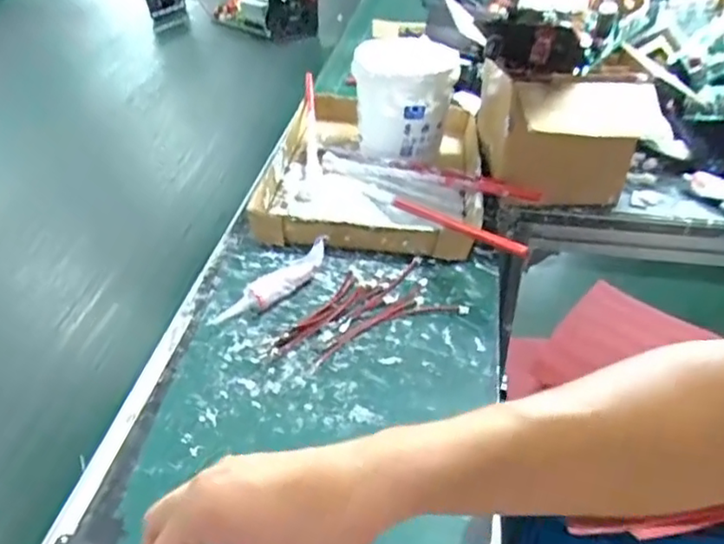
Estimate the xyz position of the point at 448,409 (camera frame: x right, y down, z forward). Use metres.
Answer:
(0.067, 0.107, 0.496)

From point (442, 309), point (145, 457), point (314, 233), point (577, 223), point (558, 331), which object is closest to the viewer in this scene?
point (145, 457)

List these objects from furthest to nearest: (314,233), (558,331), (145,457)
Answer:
(558,331) > (314,233) > (145,457)

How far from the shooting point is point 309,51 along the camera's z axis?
1.243 meters

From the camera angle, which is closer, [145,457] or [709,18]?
[145,457]

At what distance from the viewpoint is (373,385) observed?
0.512 meters

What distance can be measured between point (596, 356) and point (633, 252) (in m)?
0.492

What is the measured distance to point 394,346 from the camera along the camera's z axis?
1.796 feet

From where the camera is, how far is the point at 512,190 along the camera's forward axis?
687 mm

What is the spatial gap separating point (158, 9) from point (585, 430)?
4.634 ft

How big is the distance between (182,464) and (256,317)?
158 mm

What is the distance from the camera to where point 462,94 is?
90.4 cm

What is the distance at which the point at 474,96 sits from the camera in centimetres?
92.2

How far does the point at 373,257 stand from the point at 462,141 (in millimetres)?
314

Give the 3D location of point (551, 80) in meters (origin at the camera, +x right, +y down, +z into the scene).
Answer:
(0.188, -0.190, 0.644)

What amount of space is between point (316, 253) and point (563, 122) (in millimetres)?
262

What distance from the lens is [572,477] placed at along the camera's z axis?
1.013 ft

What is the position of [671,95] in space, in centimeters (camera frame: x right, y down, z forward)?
(35.4, -20.1, 74.1)

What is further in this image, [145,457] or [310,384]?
[310,384]

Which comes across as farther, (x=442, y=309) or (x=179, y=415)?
(x=442, y=309)

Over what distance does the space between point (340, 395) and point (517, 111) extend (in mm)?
344

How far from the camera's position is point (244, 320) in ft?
1.855

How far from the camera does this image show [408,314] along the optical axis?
0.576 meters
